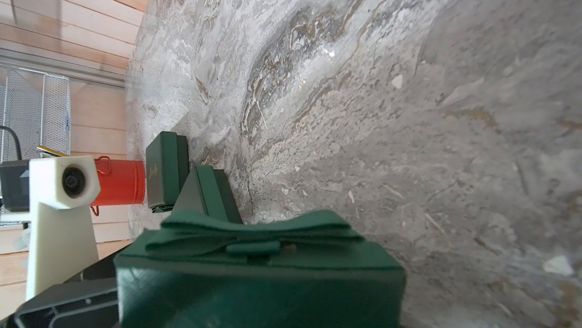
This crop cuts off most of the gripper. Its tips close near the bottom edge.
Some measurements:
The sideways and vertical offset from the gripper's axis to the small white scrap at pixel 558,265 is 10 centimetres to the right and 3 centimetres up.
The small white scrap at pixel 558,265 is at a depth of 8 centimetres.
